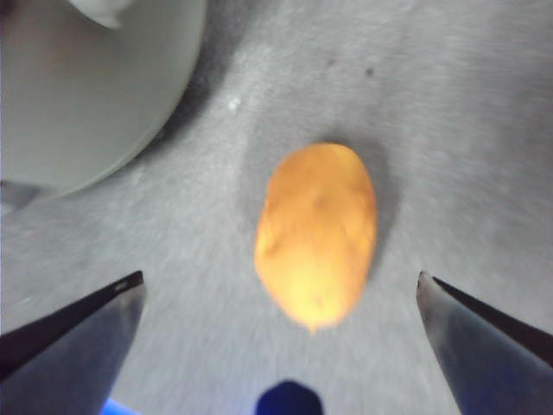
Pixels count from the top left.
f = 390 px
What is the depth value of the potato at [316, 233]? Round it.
~0.18 m
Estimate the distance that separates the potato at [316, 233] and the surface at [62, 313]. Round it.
~0.11 m
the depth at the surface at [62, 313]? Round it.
~0.10 m
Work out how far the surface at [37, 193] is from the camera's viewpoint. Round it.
~0.21 m
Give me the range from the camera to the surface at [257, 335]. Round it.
~0.25 m
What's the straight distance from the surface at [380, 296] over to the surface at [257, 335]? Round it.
~0.08 m
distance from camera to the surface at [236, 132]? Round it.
~0.25 m
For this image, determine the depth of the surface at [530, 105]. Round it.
~0.22 m
